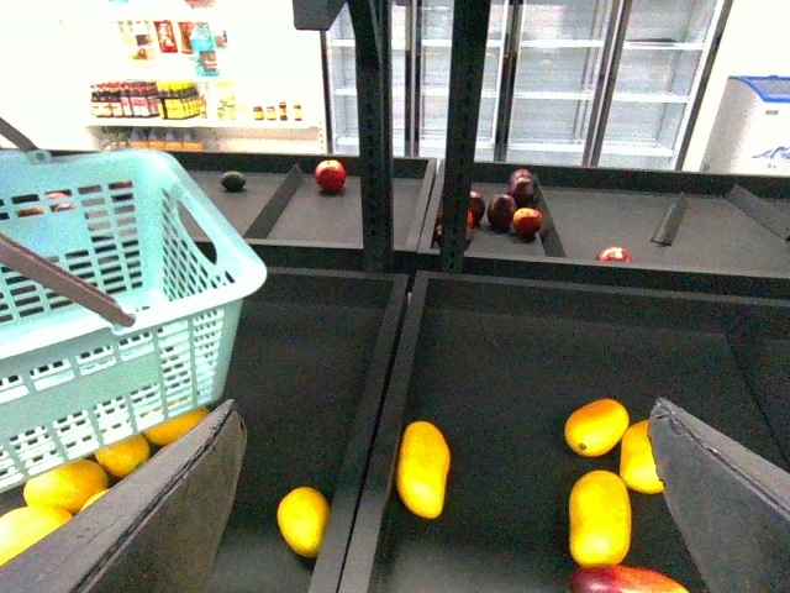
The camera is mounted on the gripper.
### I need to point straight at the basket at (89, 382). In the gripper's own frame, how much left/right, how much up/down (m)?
0.262 meters to the left and 0.189 meters down

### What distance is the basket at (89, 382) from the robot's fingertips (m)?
about 0.402 meters

